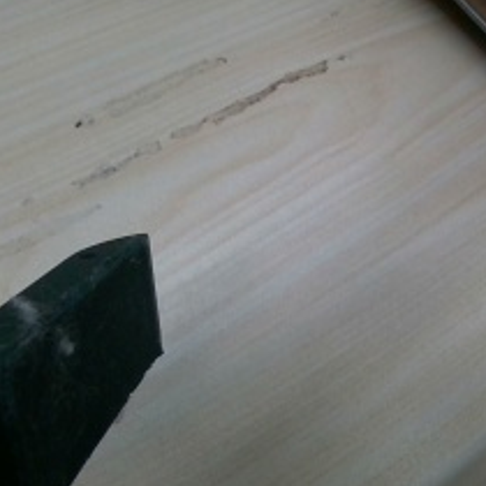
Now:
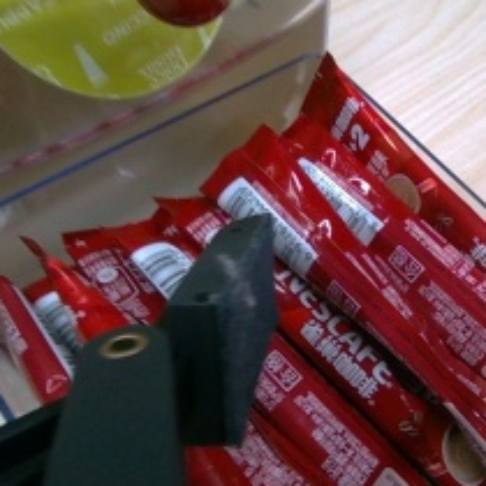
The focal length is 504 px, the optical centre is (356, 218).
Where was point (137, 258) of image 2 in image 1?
out of view
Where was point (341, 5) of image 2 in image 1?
out of view
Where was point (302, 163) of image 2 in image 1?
out of view
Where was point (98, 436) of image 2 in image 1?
on the gripper
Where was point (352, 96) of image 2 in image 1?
out of view
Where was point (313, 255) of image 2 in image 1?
out of view
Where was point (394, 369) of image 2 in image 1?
out of view
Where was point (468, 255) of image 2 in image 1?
out of view
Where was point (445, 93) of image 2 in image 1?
out of view
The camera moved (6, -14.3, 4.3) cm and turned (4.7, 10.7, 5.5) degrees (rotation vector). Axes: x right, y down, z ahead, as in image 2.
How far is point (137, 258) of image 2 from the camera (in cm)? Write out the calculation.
Match in image 1: out of view, so can't triangulate
Estimated depth ≈ 12.3 cm
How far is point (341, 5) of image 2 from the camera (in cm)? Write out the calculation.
Match in image 1: out of view, so can't triangulate
Estimated depth ≈ 32.6 cm
